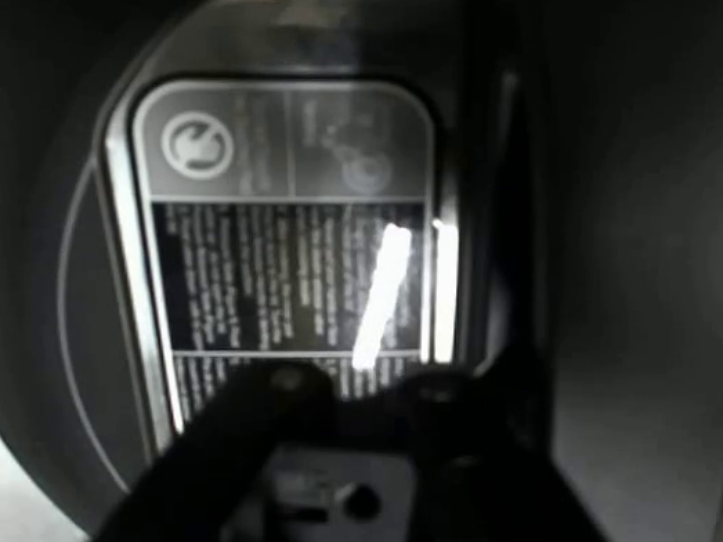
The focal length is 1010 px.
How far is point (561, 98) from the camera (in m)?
0.125
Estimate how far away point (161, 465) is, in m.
0.109
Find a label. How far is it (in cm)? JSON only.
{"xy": [286, 183], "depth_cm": 15.7}
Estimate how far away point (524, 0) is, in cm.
12.4
